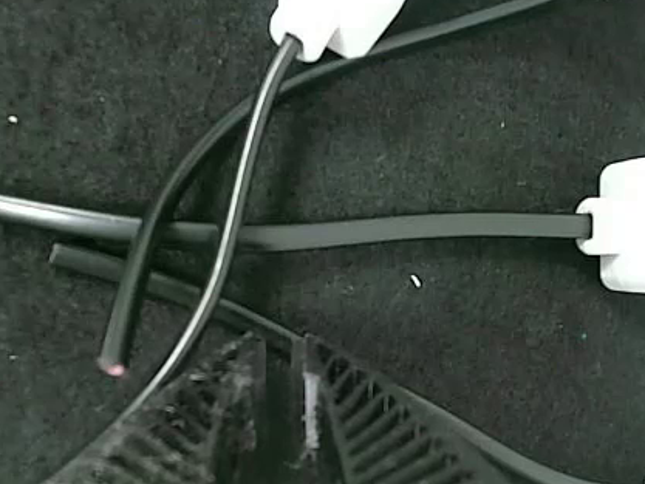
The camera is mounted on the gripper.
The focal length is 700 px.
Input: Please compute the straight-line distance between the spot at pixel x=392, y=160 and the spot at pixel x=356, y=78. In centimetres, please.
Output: Best guess: 1.7 cm.
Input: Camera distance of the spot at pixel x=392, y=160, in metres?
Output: Maybe 0.138 m.
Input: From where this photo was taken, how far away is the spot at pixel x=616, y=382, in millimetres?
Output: Around 149 mm.
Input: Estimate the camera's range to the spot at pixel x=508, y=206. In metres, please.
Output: 0.144 m.
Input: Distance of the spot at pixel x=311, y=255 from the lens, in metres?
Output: It's roughly 0.133 m from the lens.
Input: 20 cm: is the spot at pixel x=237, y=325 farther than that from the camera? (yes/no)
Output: No
